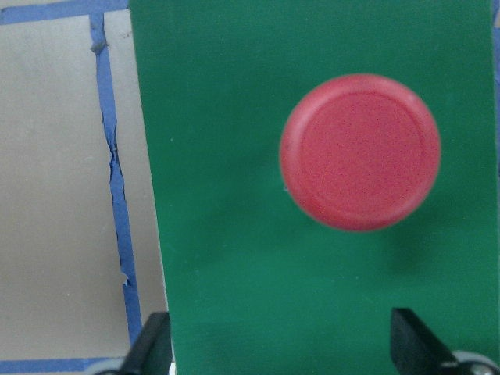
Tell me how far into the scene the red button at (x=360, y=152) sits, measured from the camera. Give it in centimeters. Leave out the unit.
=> 13.1
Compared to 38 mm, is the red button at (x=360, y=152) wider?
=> yes
